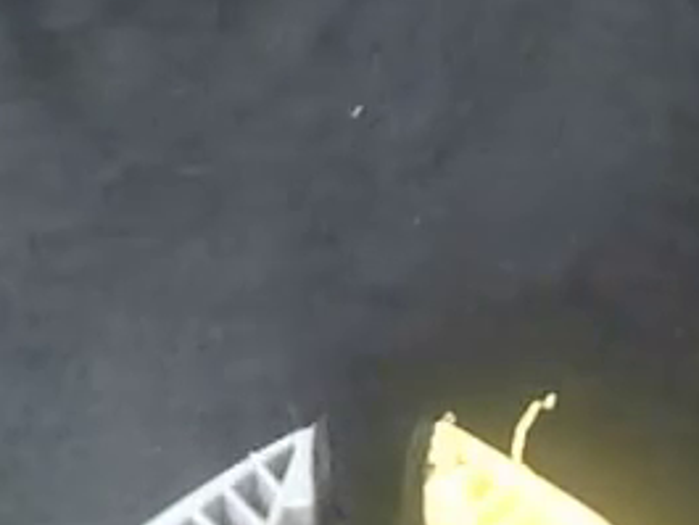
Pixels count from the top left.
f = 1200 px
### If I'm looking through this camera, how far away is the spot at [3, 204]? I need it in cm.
13.2 centimetres

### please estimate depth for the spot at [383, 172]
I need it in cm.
12.8 centimetres

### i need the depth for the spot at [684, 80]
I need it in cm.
12.6 centimetres

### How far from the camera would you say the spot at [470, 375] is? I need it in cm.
12.9 centimetres

